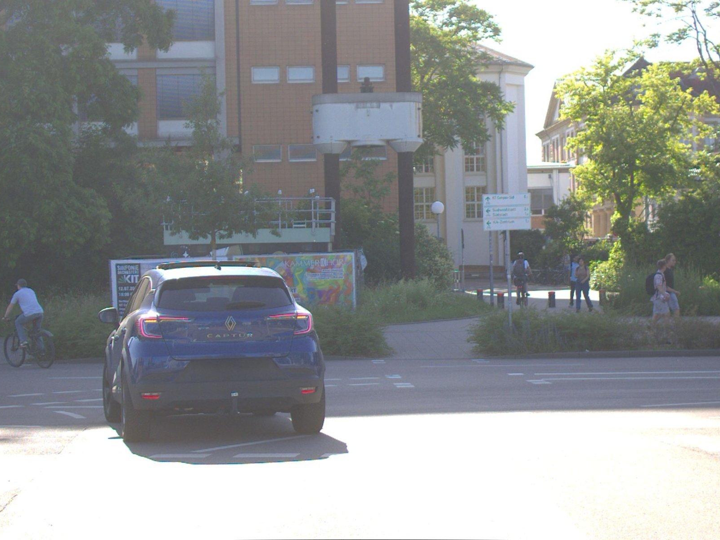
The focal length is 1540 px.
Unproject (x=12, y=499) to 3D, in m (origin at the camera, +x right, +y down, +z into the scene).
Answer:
(-2.25, 1.48, 9.99)

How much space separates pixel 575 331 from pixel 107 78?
20.4 metres

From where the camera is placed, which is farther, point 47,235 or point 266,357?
point 47,235

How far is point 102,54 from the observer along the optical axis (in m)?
46.0

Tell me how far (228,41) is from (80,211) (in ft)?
91.1

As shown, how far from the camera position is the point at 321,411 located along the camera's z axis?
44.0 ft

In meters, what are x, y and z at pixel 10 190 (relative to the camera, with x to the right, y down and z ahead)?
(-10.21, -2.31, 45.04)

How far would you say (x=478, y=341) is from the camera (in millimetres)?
35205

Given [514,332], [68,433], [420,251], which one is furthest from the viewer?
[420,251]

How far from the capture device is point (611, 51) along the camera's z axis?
71.5m

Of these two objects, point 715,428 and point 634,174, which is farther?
point 634,174

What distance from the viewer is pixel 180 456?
12366 millimetres

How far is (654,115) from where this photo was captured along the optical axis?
67525 mm

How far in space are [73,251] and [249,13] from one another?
23.6 meters

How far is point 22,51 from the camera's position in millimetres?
46569

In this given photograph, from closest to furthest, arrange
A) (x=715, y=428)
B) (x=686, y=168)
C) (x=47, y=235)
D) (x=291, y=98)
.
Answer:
1. (x=715, y=428)
2. (x=47, y=235)
3. (x=686, y=168)
4. (x=291, y=98)

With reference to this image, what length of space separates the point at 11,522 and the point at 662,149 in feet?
200

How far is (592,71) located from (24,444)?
59.3 meters

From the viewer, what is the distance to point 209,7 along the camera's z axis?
7132 centimetres

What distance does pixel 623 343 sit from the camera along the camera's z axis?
31592mm

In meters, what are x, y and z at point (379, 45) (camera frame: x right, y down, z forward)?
(0.88, -10.35, 71.41)

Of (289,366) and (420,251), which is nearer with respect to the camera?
(289,366)

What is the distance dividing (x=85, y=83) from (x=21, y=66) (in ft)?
6.90
